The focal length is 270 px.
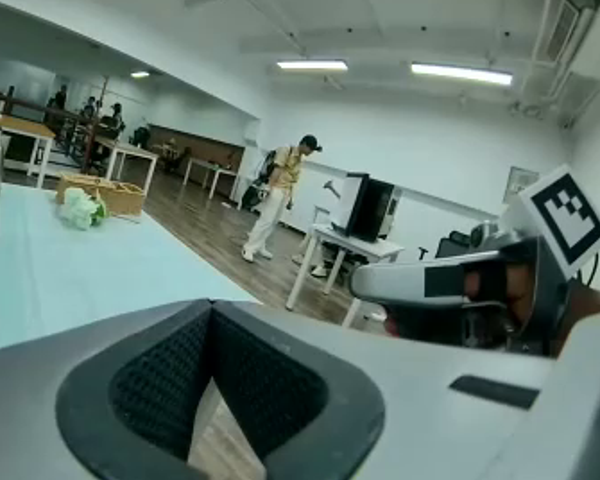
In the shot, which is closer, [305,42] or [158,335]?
[158,335]

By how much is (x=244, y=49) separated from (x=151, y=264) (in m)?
5.255

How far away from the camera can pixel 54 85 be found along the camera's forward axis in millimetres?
2731

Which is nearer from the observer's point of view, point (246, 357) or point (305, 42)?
point (246, 357)

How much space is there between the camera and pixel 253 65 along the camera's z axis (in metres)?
4.832

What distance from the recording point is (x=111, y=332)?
0.074 meters

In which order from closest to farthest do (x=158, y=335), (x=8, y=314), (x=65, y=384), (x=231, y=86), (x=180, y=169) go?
(x=65, y=384) < (x=158, y=335) < (x=8, y=314) < (x=231, y=86) < (x=180, y=169)

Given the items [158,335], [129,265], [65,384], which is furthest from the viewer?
[129,265]

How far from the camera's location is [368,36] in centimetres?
343.4

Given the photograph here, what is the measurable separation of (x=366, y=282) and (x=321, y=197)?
16.966 ft

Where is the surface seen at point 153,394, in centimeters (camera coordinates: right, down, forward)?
(-4.1, 5.2, 7.4)

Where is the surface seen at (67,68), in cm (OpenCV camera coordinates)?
(-381.8, -282.7, 277.5)

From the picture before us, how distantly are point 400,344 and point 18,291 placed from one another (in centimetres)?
49.3

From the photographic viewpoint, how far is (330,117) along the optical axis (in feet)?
17.007

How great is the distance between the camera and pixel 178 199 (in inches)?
169.92

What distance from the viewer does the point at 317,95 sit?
5.264m

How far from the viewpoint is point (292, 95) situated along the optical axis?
548.8 cm

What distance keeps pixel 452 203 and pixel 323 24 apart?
346.7 centimetres

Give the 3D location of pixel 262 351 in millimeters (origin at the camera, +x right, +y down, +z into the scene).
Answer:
(-11, 36, 88)

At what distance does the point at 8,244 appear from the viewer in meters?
0.337

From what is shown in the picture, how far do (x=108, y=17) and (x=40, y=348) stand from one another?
4546mm

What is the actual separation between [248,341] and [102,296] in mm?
446

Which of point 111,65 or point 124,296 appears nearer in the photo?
point 124,296
